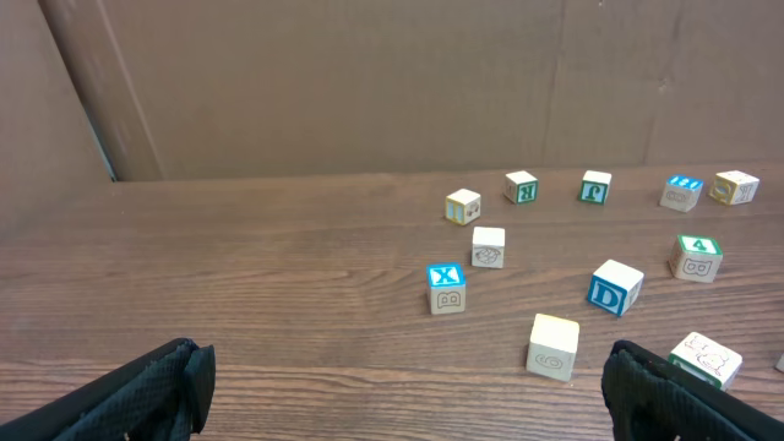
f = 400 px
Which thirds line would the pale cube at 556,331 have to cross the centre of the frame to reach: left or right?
left

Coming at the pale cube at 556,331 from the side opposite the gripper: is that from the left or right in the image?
right

